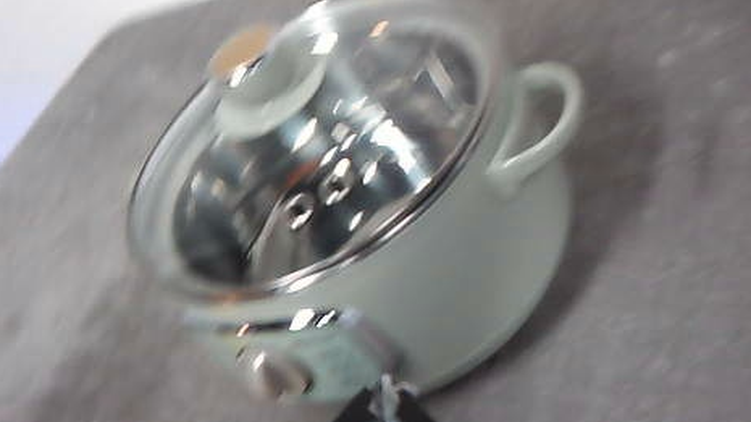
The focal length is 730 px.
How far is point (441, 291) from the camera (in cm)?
36.2
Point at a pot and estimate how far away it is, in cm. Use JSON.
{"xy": [351, 209], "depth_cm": 49.6}
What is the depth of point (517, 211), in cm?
37.2
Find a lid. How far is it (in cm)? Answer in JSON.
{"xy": [330, 123], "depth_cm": 48.4}
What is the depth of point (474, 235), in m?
0.36
